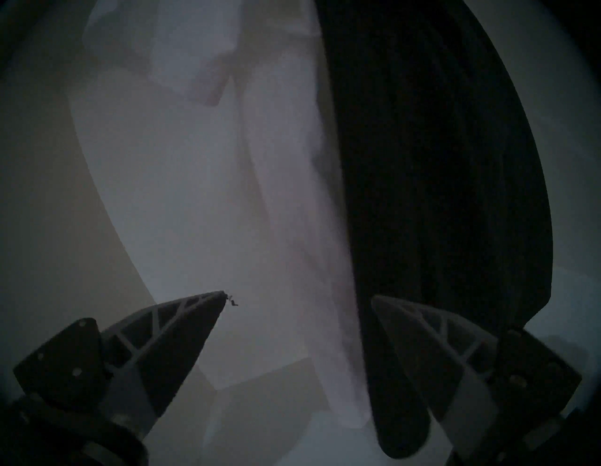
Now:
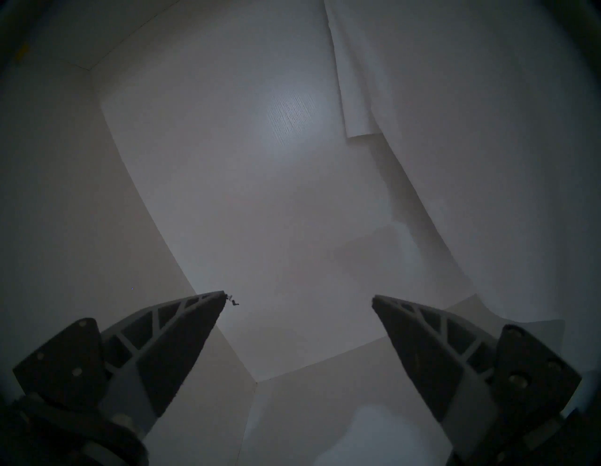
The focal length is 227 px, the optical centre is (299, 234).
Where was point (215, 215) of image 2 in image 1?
[176, 222]
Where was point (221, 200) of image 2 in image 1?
[182, 207]
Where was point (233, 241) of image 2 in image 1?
[194, 249]
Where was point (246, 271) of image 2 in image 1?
[206, 279]
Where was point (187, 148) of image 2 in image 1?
[151, 153]
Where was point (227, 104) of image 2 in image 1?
[193, 112]
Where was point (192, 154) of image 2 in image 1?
[155, 160]
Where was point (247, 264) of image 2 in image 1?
[207, 272]
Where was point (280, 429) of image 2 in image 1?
[239, 436]
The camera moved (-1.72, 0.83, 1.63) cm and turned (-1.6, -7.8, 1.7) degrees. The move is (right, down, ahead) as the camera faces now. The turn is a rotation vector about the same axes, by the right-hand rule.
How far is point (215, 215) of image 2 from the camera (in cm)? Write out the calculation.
In image 1: (176, 222)
Lens distortion: small
Without the rotation = (176, 222) rotated by (1.6, 7.8, -1.7) degrees = (213, 220)
Parallax in y = 220 - 215 = 5 px, too small to triangulate
Depth by eye ≈ 51.0 cm
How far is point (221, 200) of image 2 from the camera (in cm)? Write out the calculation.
In image 1: (182, 207)
Lens distortion: small
Without the rotation = (182, 207) rotated by (1.6, 7.8, -1.7) degrees = (218, 205)
Parallax in y = 205 - 200 = 5 px, too small to triangulate
Depth by eye ≈ 50.2 cm
